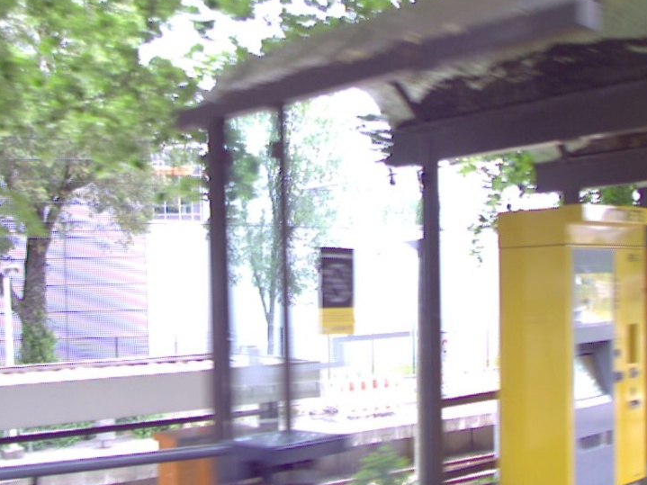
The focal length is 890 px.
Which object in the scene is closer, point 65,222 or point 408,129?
point 408,129

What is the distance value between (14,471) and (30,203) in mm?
12203

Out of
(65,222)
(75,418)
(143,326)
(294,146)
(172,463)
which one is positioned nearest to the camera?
(294,146)

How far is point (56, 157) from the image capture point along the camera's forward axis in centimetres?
824

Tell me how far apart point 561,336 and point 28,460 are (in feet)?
52.4

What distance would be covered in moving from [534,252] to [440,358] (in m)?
0.77

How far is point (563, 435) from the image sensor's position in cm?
491

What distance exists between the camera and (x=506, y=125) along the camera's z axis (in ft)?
15.2

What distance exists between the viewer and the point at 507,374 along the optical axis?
515cm

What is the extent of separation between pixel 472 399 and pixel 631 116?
177 centimetres

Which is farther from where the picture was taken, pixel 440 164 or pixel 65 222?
pixel 65 222

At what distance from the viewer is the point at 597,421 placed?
16.5 feet

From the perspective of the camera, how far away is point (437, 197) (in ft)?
16.3

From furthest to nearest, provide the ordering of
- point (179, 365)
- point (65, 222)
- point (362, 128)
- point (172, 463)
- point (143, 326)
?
point (143, 326), point (65, 222), point (179, 365), point (172, 463), point (362, 128)

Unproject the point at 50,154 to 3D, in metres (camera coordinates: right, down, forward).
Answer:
(-2.53, -0.79, 8.20)

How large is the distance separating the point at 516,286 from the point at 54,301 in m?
33.3

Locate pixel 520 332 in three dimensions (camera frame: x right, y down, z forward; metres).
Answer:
(1.10, 0.49, 5.10)

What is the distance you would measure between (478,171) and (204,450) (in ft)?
15.0

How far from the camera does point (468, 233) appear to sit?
4873 cm

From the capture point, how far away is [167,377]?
9.05 meters

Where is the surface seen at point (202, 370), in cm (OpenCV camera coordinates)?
(-128, 130, 931)

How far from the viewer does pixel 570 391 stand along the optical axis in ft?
16.1
